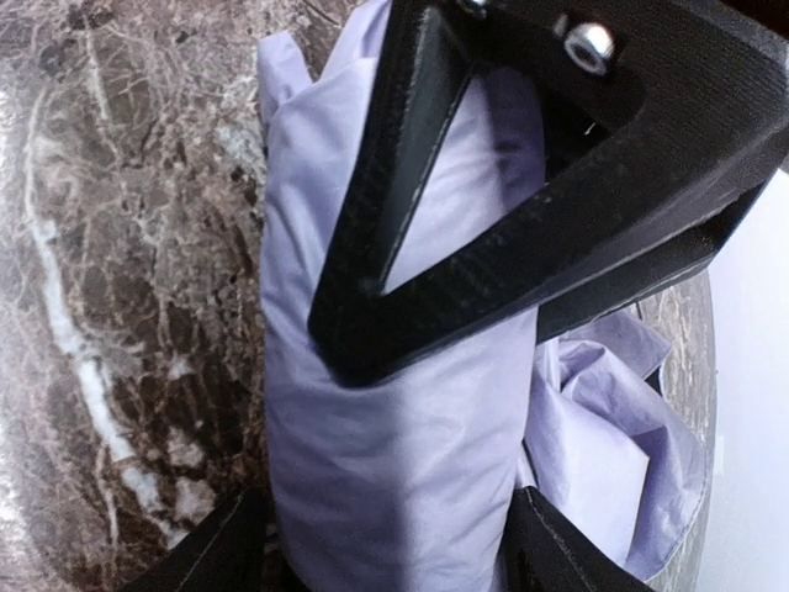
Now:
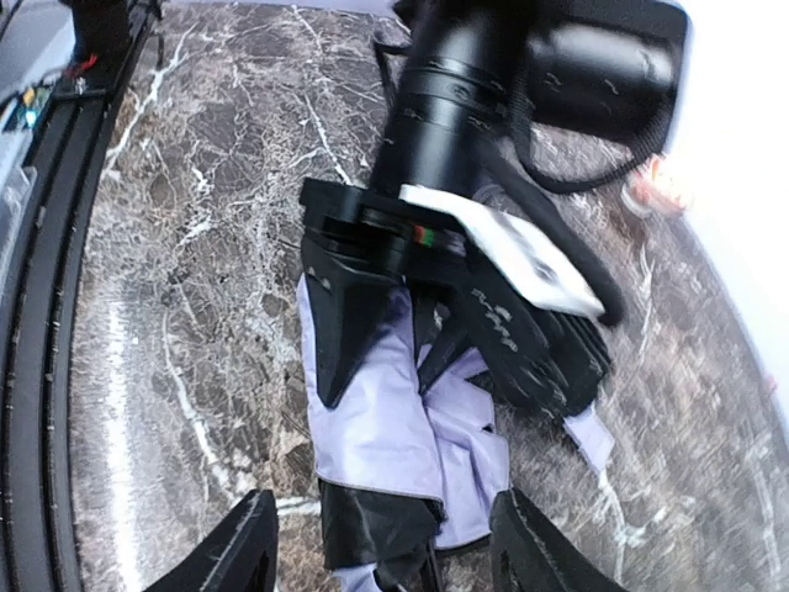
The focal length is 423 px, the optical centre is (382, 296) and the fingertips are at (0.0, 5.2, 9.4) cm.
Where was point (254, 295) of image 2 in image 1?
[243, 82]
